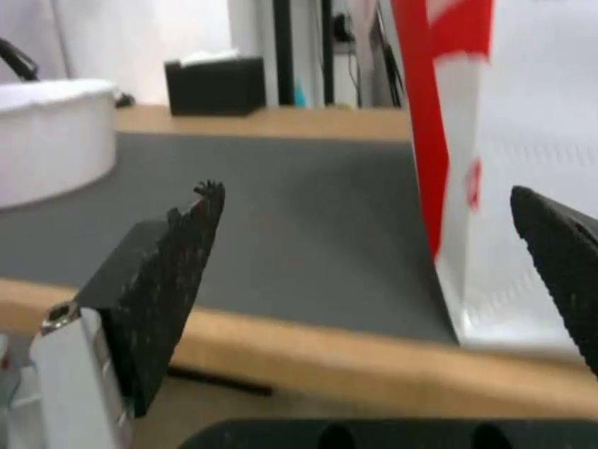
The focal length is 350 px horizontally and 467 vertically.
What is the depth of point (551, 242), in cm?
10.4
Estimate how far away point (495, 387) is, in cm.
22.7
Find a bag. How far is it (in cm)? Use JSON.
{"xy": [541, 44], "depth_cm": 18.9}
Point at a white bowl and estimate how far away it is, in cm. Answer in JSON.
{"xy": [57, 124], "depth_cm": 40.6}
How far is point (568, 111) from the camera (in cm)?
19.2
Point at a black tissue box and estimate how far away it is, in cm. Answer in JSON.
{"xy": [225, 86], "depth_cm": 78.4}
